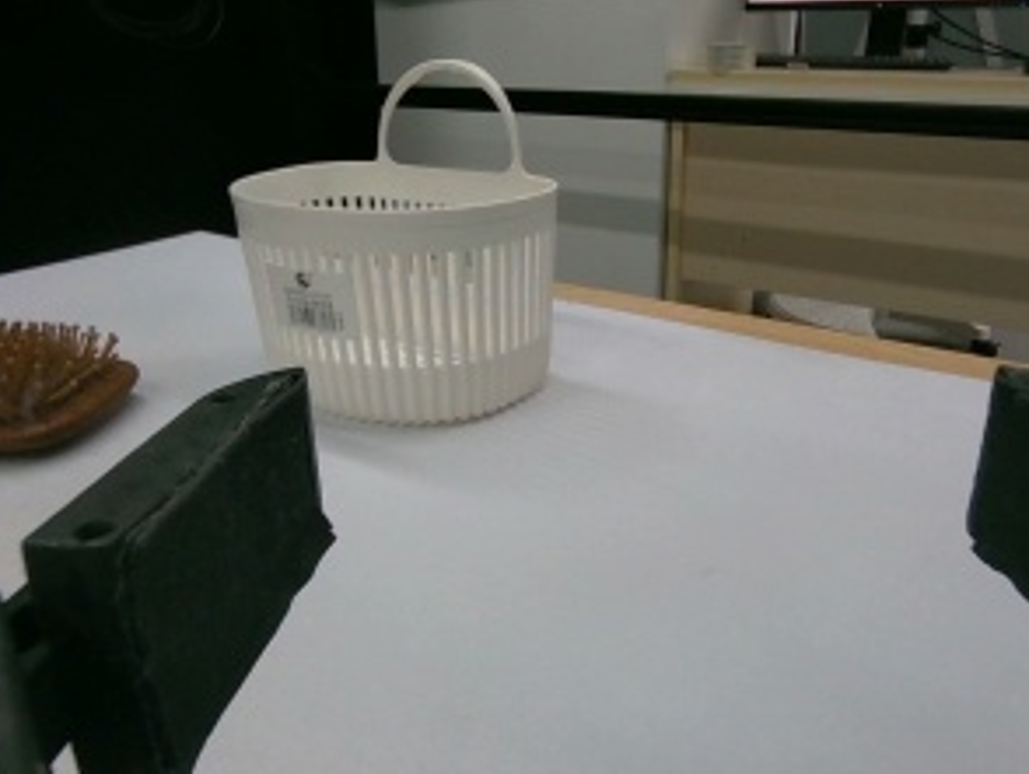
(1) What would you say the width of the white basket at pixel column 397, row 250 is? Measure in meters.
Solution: Looks like 0.154 meters.
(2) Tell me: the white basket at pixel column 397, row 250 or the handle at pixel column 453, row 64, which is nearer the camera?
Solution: Going with the white basket.
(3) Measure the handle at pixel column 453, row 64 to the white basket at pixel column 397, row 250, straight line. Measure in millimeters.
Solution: That's roughly 123 millimeters.
